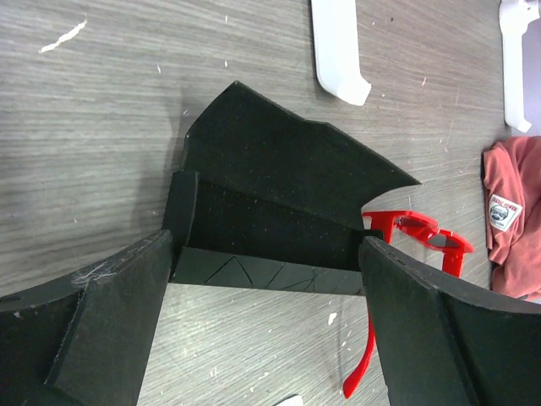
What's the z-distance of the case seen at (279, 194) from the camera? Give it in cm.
20.9 cm

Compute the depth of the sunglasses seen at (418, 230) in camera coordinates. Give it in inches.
11.7 in

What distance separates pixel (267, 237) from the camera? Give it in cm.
20.5 cm

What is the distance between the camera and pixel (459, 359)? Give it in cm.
7.2 cm

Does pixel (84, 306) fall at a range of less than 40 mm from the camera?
no

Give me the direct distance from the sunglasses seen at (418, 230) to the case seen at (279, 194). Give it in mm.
159 mm

